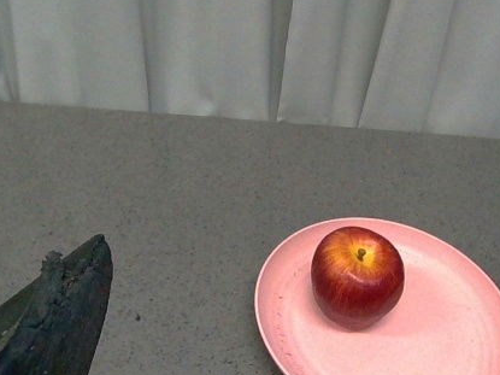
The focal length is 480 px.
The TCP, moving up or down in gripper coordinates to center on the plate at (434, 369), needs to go 276mm down.
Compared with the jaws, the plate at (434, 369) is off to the right.
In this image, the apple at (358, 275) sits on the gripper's right.
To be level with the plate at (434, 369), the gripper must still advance 178mm.
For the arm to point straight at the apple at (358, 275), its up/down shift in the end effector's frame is 204mm down.
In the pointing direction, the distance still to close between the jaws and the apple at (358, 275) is 213mm.
